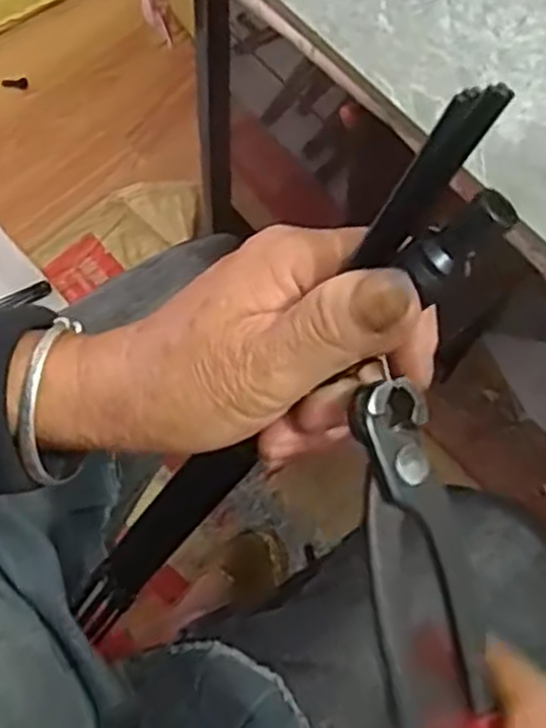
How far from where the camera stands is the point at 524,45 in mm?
378

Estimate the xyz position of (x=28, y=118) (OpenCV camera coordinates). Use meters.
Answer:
(-0.404, -0.408, 1.225)

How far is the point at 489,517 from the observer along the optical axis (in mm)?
513

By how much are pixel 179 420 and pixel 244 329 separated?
0.036 metres

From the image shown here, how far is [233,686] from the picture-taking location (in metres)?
0.479

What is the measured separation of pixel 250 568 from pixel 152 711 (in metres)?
0.410

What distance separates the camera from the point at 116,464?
544 mm

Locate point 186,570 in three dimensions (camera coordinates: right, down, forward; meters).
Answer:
(-0.111, 0.251, 1.041)

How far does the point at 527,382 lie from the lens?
44.74 inches

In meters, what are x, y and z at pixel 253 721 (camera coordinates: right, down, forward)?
(-0.011, 0.189, 0.463)

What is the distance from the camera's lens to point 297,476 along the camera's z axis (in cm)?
112.0

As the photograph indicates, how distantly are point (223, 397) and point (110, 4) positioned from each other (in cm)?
127.8

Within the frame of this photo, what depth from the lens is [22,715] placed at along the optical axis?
0.375 m

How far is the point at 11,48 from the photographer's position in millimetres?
1265

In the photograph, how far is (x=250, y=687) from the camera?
476mm
